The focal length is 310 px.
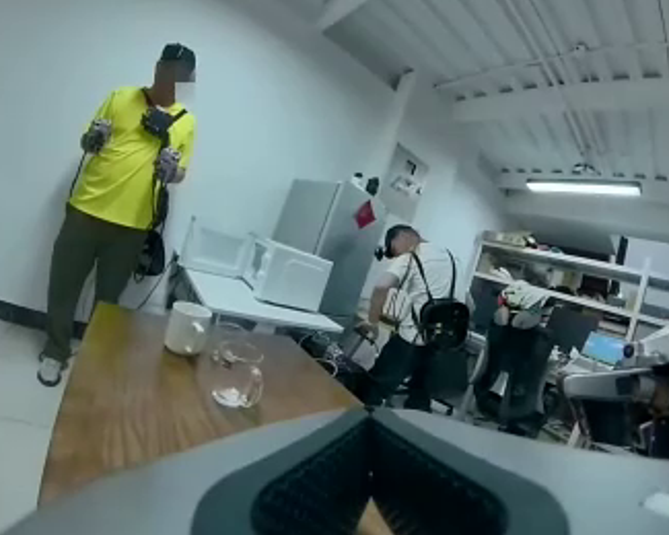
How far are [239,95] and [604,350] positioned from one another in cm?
331.1

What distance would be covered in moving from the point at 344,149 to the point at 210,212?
115.8 centimetres

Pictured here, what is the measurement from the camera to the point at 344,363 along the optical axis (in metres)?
1.610

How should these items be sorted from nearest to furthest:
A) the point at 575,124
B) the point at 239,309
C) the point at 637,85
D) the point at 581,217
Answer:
1. the point at 239,309
2. the point at 637,85
3. the point at 575,124
4. the point at 581,217

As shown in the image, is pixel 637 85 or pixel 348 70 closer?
pixel 637 85

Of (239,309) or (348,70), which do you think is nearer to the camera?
(239,309)

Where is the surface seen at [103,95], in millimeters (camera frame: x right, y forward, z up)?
(-1393, 1478, 989)

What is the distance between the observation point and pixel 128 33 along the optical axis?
4.712ft

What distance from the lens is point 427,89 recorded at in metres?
2.505

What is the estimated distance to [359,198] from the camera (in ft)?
6.225

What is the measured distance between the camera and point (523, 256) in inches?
128.76

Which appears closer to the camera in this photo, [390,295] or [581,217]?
[390,295]

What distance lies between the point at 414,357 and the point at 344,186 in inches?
41.52

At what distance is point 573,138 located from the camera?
91.59 inches

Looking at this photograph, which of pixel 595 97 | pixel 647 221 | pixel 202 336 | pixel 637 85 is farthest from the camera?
pixel 647 221

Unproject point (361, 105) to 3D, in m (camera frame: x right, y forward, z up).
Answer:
(0.208, 2.401, 1.361)

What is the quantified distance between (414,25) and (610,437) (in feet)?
8.640

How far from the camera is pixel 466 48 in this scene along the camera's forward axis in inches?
75.36

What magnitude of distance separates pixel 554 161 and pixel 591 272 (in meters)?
1.326

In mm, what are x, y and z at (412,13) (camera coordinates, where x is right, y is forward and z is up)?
(531, 1784, 1839)

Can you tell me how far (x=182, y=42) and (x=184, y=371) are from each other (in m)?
2.047

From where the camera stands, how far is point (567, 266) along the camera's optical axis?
295.0 cm

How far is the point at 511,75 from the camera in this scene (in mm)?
1966
